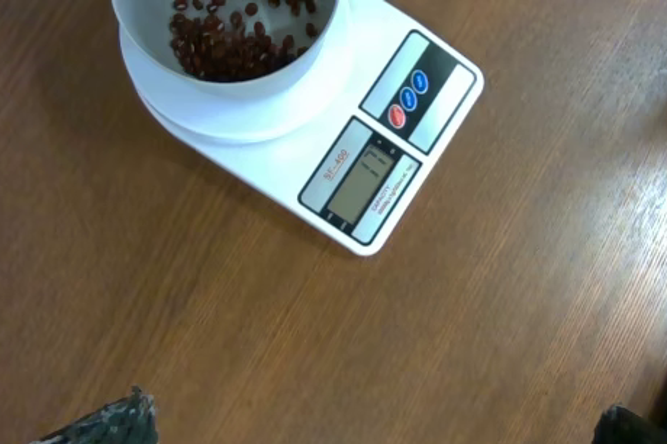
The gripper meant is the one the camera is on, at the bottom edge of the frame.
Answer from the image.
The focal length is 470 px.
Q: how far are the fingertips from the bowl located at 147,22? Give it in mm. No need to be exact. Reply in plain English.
271 mm in a straight line.

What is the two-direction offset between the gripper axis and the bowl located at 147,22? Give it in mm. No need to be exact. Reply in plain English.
You'd move 132 mm to the left and 78 mm up.

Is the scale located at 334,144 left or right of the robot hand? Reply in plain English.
Looks like left.

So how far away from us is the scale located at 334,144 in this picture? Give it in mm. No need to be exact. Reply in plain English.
Its depth is about 305 mm.

